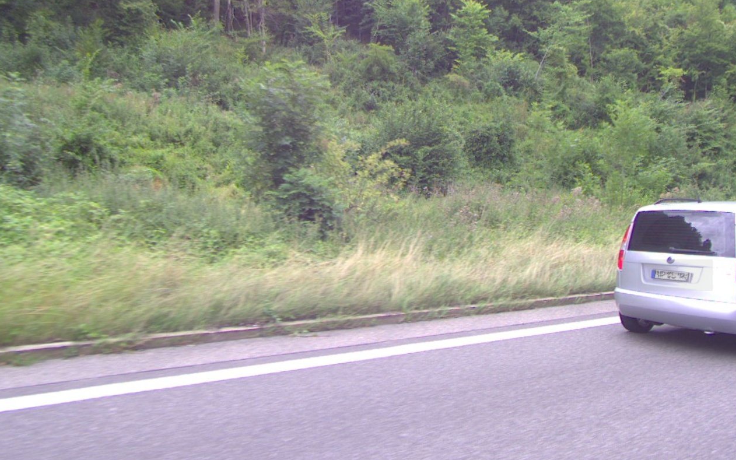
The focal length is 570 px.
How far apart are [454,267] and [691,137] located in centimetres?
4068

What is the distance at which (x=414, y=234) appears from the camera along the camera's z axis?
34.8ft

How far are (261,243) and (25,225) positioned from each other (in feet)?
11.8

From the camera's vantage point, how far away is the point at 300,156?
1247 centimetres

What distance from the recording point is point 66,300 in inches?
234

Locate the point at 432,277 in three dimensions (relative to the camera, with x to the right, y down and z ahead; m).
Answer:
(0.93, 0.66, 8.50)

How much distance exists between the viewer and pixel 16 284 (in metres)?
6.23

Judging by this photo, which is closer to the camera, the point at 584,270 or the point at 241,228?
the point at 584,270

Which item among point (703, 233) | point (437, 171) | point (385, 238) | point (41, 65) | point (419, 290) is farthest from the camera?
point (41, 65)

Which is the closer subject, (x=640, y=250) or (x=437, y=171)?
(x=640, y=250)

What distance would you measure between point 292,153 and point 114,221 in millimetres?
4167

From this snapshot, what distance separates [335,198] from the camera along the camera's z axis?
38.7 feet

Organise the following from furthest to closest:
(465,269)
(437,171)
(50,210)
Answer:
(437,171)
(50,210)
(465,269)

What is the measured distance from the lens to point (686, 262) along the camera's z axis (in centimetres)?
537

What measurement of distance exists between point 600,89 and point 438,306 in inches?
1696

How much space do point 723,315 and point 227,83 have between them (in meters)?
33.9

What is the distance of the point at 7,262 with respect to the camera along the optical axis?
6710 mm

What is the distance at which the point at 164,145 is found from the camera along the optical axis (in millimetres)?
23676

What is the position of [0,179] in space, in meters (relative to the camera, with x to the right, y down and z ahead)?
(-6.47, -0.85, 9.72)

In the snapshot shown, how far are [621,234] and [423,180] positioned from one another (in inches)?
865

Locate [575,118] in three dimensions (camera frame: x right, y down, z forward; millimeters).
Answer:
(16393, -8594, 46413)

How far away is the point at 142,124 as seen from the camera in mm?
23814

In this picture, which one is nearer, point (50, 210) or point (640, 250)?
point (640, 250)
